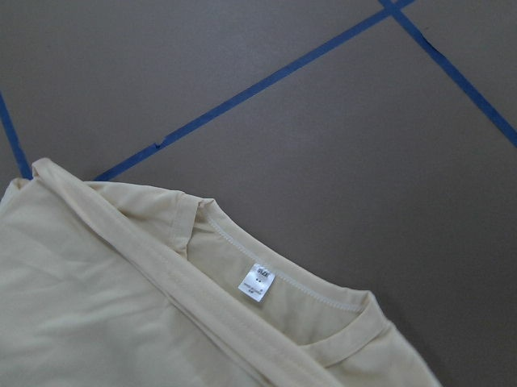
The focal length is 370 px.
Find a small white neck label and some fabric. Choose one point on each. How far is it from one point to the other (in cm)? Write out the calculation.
Small white neck label: pixel (257, 281), depth ≈ 30.4 cm
Fabric: pixel (123, 274), depth ≈ 32.2 cm
Gap across the image ≈ 11.6 cm
Depth gap = 32.2 - 30.4 = 1.8 cm
Total distance = √(gap across the image² + depth gap²) = √(11.6² + 1.8²) = 11.7 cm
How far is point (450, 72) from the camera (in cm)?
33.9
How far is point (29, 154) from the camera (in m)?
0.374
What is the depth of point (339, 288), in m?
0.293
